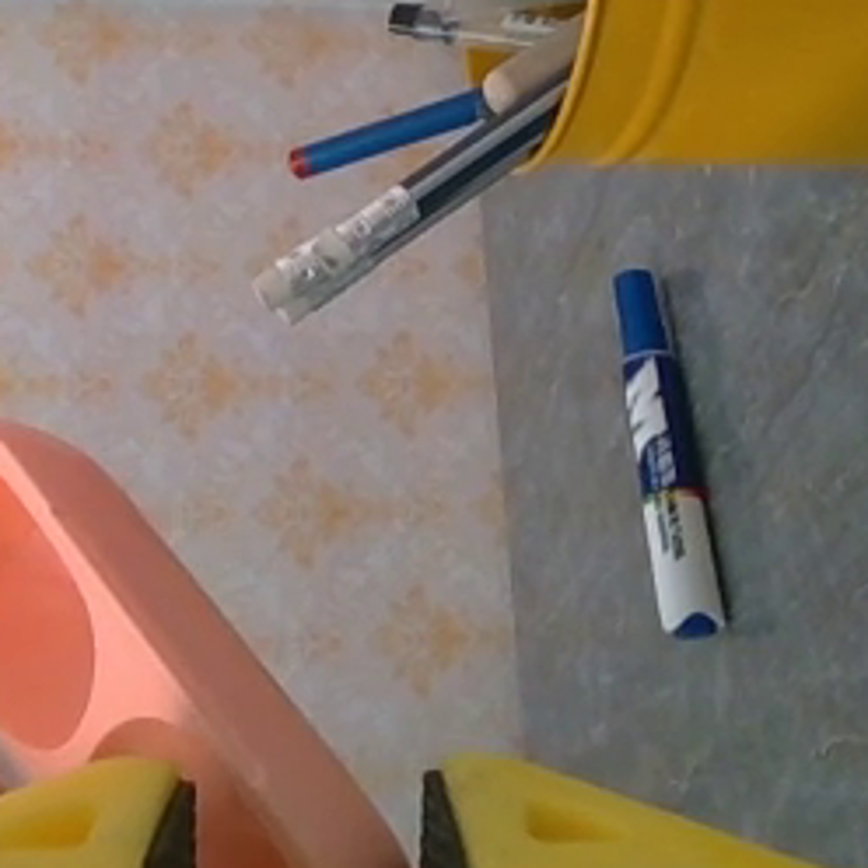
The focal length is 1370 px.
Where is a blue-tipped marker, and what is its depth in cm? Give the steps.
Position in the image: (677, 505)
Endpoints: (639, 272), (694, 635)
Apparent size = √((694 - 639)² + (635 - 272)²) = 367 px
True size ≈ 12.7 cm
Depth = focal length · true size / apparent size = 1370 · 12.7 / 367 = 47.4 cm
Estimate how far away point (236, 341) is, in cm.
78.3
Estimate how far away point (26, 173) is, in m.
0.794
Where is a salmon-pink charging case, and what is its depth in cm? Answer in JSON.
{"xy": [47, 642], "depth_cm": 11.8}
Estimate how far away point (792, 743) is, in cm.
39.5
